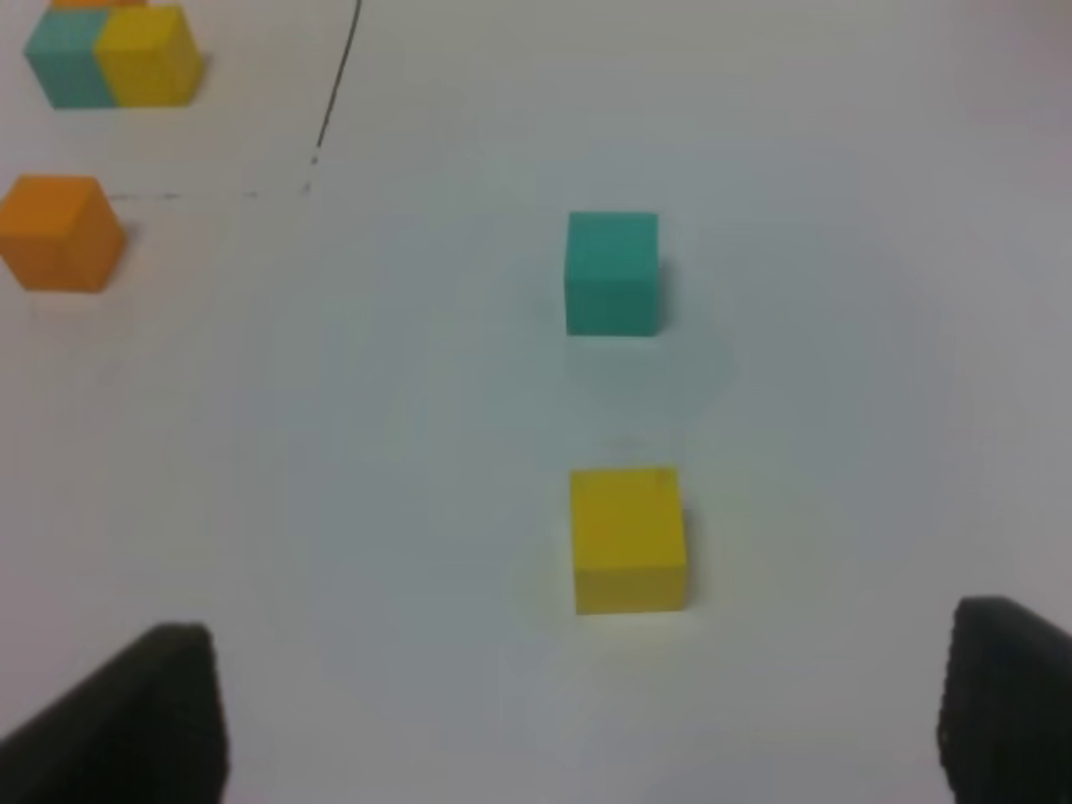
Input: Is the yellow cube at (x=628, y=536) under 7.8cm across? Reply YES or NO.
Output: YES
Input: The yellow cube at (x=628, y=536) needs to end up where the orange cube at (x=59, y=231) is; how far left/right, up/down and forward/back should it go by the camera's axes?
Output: left by 24.6cm, then up by 12.4cm, then forward by 10.1cm
